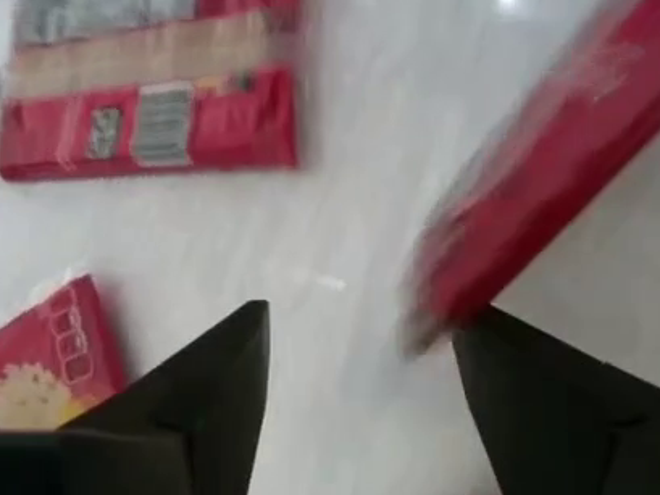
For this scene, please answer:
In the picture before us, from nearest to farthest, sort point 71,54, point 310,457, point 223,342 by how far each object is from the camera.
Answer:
1. point 223,342
2. point 310,457
3. point 71,54

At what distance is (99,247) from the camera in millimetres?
232

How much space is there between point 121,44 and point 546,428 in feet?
0.750

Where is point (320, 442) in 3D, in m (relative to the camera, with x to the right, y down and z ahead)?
(-0.004, 0.070, 0.190)

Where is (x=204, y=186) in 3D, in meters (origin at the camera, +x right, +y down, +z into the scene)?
(-0.053, -0.026, 0.219)

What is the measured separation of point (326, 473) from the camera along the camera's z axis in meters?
0.188

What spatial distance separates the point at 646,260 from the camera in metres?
0.166

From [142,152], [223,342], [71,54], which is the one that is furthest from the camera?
[71,54]

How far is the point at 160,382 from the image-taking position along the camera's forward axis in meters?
0.068

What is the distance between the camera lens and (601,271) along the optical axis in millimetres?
170

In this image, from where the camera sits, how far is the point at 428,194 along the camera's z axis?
190mm

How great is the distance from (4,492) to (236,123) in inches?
7.02

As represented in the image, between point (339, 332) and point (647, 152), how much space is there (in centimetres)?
11.9

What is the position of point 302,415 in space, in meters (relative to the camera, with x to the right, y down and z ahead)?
(-0.010, 0.062, 0.193)

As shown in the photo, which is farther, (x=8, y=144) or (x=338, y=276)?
(x=8, y=144)

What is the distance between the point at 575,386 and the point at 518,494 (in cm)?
2.4

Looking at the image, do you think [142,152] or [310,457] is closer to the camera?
[310,457]

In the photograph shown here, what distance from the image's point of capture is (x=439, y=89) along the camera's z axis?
0.637ft

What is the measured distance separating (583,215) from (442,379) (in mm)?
72

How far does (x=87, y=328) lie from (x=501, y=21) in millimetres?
201

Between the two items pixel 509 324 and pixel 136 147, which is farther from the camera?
pixel 136 147

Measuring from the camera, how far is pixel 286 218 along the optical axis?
20.6 centimetres

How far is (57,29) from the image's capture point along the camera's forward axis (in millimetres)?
243
